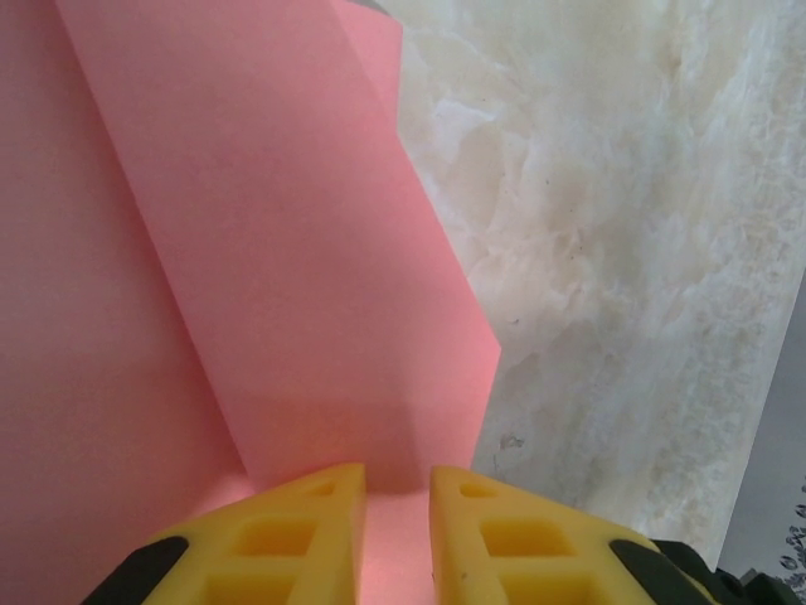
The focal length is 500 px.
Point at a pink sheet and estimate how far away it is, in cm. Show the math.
Pixel: (345, 345)
Edges: (50, 303), (472, 299)
Apparent span = √((472 - 50)² + (303 - 299)²) = 422 px
Actual span ≈ 7.3 cm
Distance = focal length · actual span / apparent span = 500 · 7.3 / 422 = 8.6 cm
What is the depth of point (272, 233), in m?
0.079
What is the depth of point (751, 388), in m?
0.411
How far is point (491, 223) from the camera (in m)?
0.135
